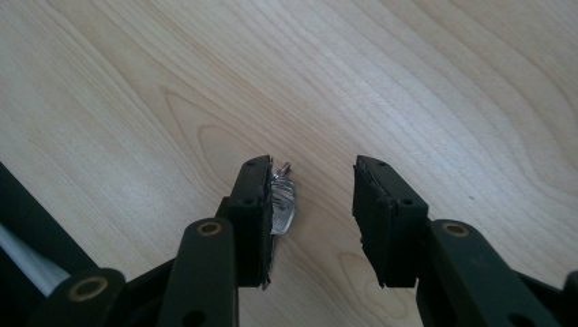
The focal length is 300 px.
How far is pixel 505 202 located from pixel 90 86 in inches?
9.01

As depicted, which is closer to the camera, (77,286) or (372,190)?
(77,286)

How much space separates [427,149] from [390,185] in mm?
77

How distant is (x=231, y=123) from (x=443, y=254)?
122mm

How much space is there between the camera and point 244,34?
6.16 inches

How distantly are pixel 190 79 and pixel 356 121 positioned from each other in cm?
9.2

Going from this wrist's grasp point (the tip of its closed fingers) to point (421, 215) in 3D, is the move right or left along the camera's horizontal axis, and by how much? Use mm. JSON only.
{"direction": "right", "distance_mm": 24}

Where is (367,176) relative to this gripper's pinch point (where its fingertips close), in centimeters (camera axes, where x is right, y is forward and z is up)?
(1.7, -1.7, 0.4)

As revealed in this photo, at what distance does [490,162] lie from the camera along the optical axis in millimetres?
145

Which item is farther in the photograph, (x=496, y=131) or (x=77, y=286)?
(x=496, y=131)

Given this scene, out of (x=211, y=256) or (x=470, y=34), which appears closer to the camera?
(x=211, y=256)

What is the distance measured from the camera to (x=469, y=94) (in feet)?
0.476

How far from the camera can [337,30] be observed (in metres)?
0.151

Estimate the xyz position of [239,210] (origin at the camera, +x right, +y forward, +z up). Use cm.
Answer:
(-1.2, 7.6, -1.2)

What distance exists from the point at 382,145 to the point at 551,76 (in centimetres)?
8.5

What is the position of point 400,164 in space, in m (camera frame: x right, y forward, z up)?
(0.057, 0.149, 0.000)

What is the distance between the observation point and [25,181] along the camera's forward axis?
6.77 inches

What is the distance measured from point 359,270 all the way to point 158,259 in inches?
4.32

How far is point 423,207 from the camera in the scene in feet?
0.241

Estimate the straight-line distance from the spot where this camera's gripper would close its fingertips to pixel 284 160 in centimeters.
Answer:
4.6

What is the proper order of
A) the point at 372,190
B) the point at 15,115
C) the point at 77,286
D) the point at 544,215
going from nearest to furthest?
the point at 77,286, the point at 372,190, the point at 544,215, the point at 15,115

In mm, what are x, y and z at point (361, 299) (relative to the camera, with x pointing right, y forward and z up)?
(39, 153, -70)

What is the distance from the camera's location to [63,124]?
16.9 centimetres

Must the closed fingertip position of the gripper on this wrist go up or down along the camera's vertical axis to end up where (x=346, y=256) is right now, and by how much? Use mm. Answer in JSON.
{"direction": "down", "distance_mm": 40}

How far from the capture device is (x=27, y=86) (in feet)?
0.560

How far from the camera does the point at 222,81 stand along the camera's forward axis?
158 millimetres

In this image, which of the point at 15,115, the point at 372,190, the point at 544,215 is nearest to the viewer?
the point at 372,190
